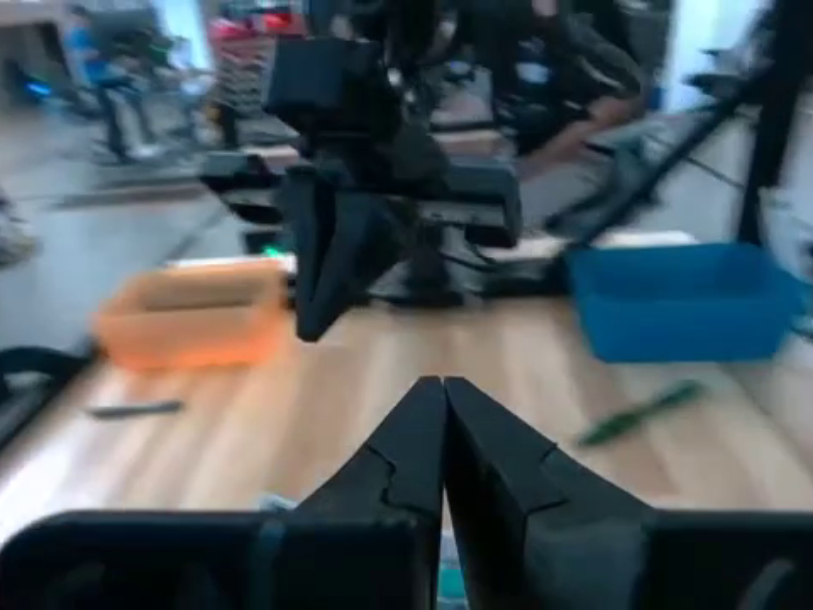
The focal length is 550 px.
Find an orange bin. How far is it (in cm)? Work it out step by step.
Pixel: (190, 316)
Edges: (94, 321), (284, 309)
Apparent size = √((284 − 94)² + (321 − 309)²) = 190 px
True size ≈ 19.2 cm
Depth = focal length × true size ÷ apparent size = 550 × 19.2 ÷ 190 = 55.6 cm
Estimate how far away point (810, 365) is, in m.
0.484
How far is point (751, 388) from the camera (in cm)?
46.3
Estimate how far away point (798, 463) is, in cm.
38.5
